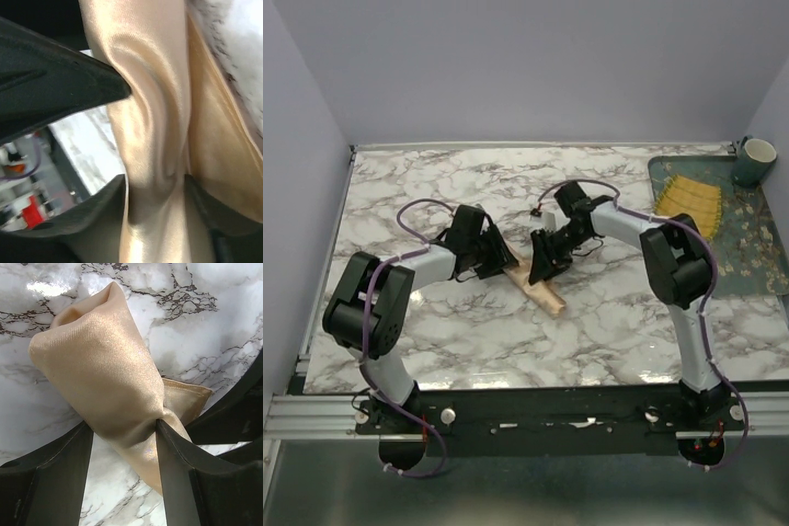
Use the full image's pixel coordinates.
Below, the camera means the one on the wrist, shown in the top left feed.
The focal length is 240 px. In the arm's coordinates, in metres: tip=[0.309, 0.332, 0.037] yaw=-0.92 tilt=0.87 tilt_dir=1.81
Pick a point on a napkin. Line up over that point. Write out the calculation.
Napkin: at (150, 110)
Going straight down, the gripper lands at: (173, 168)
Error right in the picture ≈ 0.010 m, after correcting for the viewing angle (in raw pixels, the point is left of the landing spot)
Error up in the picture ≈ 0.051 m
Picture right, in the arm's axes = (cos(yaw), sin(yaw)) = (cos(-0.92), sin(-0.92)) = (0.606, -0.796)
Picture up, in the arm's axes = (-sin(yaw), cos(yaw)) = (0.796, 0.606)
Move = error right × picture right + error up × picture up = 0.010 × (0.606, -0.796) + 0.051 × (0.796, 0.606) = (0.047, 0.023) m
New position = tip + move = (0.309, 0.332) + (0.047, 0.023) = (0.356, 0.355) m
Length of the move = √(0.047² + 0.023²) = 0.052 m
Lined up before moving (within 0.02 m)? 0.052 ≥ 0.02, so no
